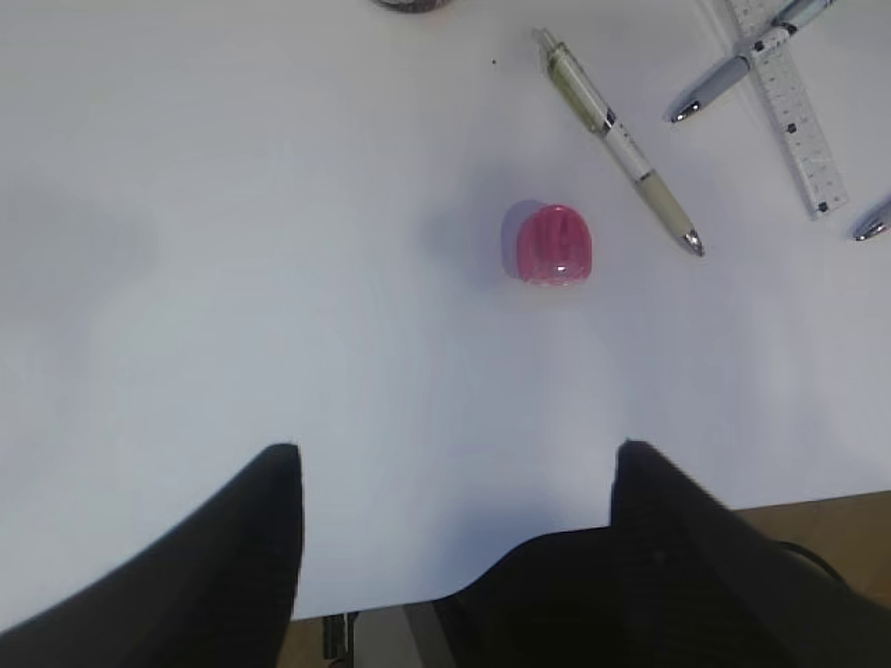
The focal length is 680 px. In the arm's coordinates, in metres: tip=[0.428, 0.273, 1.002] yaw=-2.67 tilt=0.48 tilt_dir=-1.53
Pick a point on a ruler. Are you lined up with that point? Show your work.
Ruler: pixel (794, 117)
Where the gripper would land: (356, 403)
Gap right in the picture ≈ 0.248 m
Gap up in the picture ≈ 0.162 m
Picture right, in the arm's axes = (cos(yaw), sin(yaw)) = (cos(-2.67), sin(-2.67)) = (-0.891, -0.454)
Picture up, in the arm's axes = (-sin(yaw), cos(yaw)) = (0.454, -0.891)
Move = gap right * picture right + gap up * picture up = 0.248 * (-0.891, -0.454) + 0.162 * (0.454, -0.891) = (-0.147, -0.257) m
Goal = tip + move = (0.428, 0.273) + (-0.147, -0.257) = (0.281, 0.016) m
Length of the move = sqrt((-0.147)^2 + (-0.257)^2) = 0.296 m
Lined up (within 0.02 m)? 0.296 >= 0.02, so no
